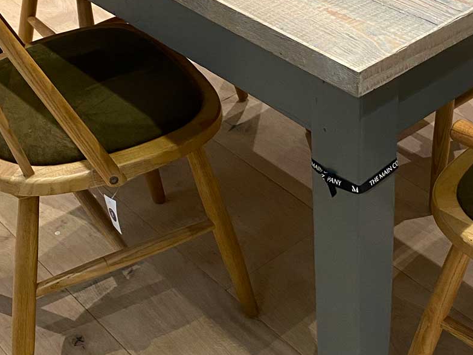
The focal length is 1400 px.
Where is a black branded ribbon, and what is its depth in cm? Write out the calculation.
Position in the image: (351, 186)
Edge pixels: (324, 179), (394, 172)
Size in the image = sqrt((394 - 324)^2 + (179 - 172)^2) = 70 px
Actual size: about 10.7 cm
Distance from the camera = focal length * actual size / size in the image = 1400 * 10.7 / 70 = 214.0 cm
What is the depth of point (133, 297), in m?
2.713
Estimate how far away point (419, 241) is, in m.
2.833
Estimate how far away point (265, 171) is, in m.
3.047
